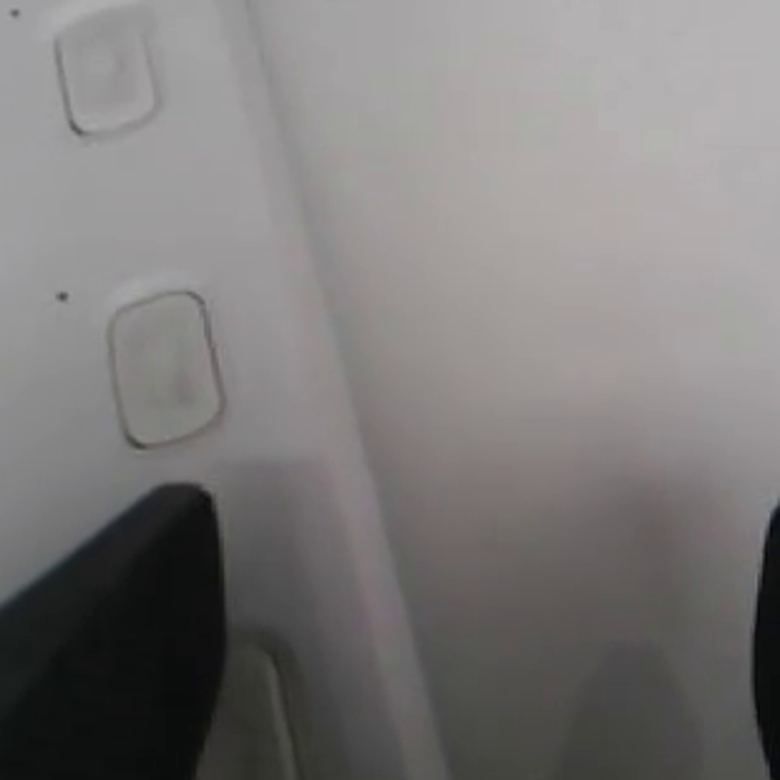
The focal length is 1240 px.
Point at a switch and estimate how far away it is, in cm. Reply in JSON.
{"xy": [162, 353], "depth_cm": 14.1}
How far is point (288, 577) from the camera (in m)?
0.130
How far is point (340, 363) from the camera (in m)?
0.166
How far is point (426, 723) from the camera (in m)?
0.140
